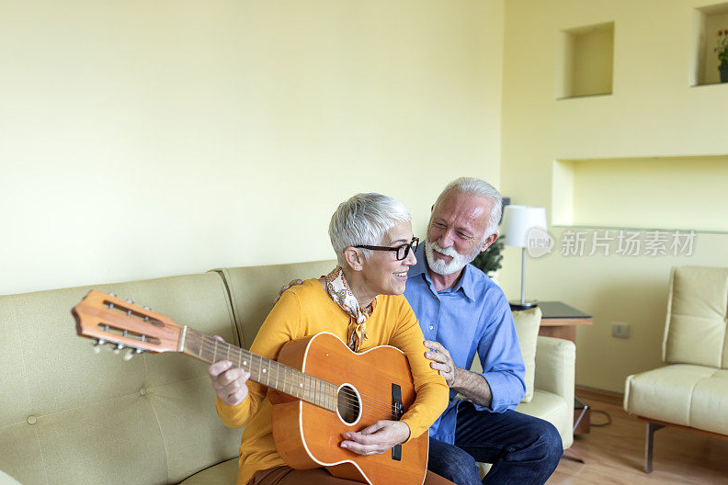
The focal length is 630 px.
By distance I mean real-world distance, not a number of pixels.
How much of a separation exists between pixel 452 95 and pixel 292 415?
3.03 metres

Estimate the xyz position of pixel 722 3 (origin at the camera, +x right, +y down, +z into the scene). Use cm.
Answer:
(210, -140, 369)

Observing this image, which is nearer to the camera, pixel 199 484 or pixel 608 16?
pixel 199 484

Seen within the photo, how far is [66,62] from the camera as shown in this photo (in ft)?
6.83

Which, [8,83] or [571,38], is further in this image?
[571,38]

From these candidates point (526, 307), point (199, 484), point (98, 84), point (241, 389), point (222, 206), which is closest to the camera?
point (241, 389)

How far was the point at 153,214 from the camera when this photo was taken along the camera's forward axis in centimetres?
236

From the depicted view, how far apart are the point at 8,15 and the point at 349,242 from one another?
1.27 m

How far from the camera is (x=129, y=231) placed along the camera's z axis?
227 centimetres

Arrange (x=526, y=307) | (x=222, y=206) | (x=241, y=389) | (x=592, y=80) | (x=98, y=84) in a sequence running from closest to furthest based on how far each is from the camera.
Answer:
(x=241, y=389)
(x=98, y=84)
(x=222, y=206)
(x=526, y=307)
(x=592, y=80)

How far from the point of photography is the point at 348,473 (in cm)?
155

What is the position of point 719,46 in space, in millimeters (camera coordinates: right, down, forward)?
(2184, -1207, 3869)

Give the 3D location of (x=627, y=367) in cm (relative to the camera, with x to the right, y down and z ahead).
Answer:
(173, 82, 413)

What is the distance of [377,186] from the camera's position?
11.5 ft

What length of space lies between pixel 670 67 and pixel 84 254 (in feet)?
11.4

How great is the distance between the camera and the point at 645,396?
120 inches

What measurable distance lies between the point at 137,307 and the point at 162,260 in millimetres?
1322

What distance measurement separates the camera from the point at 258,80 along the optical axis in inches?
109

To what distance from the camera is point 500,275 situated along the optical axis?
470 cm

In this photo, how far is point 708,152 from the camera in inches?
147

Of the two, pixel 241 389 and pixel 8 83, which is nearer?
pixel 241 389

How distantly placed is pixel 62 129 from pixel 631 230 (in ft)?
11.2

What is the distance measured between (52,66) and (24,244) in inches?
23.1
